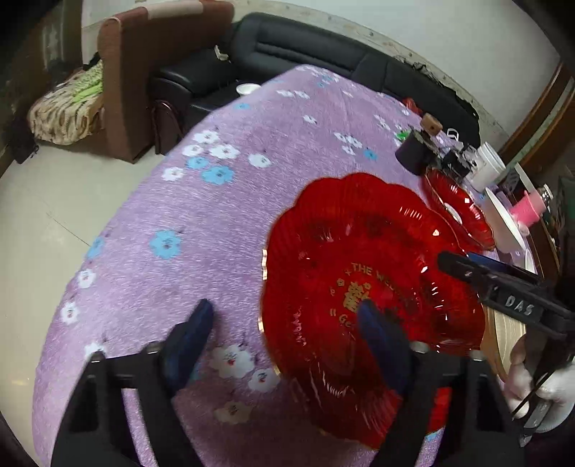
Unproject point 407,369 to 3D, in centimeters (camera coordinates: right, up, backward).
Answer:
(4.5, -4.8, -6.3)

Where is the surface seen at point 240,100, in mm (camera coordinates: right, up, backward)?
(-63, 192, -253)

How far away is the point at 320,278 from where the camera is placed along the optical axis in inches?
6.30

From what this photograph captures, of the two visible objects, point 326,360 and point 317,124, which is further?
point 317,124

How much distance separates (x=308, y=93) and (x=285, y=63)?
102.5cm

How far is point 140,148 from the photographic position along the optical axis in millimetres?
1017

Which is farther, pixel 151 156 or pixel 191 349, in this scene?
pixel 151 156

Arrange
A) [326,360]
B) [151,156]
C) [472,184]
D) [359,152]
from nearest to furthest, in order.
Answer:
[326,360], [359,152], [472,184], [151,156]

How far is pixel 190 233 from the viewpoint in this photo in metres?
0.145

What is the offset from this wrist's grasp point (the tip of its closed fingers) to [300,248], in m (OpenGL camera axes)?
(0.010, 0.030, -0.022)

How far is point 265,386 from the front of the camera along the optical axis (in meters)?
0.116

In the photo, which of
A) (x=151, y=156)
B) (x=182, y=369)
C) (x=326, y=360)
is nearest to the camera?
(x=182, y=369)

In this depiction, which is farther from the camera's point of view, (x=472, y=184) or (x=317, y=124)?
(x=472, y=184)

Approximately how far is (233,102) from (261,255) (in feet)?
0.733

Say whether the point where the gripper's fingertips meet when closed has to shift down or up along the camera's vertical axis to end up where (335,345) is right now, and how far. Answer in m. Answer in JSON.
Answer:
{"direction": "down", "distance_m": 0.037}

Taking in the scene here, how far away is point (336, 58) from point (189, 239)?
4.541ft

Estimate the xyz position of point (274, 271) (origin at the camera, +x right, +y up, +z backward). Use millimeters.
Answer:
(-6, -16, -118)

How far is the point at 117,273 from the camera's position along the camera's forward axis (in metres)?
0.116

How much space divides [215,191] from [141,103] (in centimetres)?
116.1

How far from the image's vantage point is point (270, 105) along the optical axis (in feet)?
0.847

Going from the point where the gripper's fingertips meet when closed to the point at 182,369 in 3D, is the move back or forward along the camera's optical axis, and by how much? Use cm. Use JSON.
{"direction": "back", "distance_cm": 6.1}

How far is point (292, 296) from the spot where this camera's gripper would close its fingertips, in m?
0.009

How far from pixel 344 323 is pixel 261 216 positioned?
103 mm

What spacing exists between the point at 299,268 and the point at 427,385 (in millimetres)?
112

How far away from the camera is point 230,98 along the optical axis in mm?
887

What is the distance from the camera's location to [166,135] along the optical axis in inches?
39.83

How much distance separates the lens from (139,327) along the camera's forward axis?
106mm
